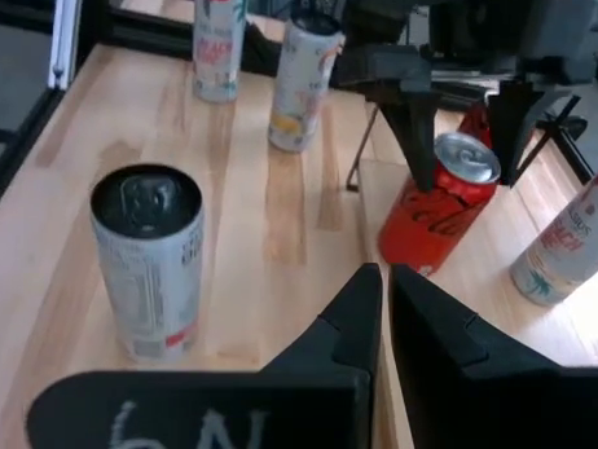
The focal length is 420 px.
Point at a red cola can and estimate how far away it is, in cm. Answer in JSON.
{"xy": [434, 215], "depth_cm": 31.9}
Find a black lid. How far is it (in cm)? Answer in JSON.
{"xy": [145, 197], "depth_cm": 22.4}
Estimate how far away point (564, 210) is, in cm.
36.1
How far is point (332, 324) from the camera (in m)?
0.072
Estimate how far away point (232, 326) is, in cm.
35.0
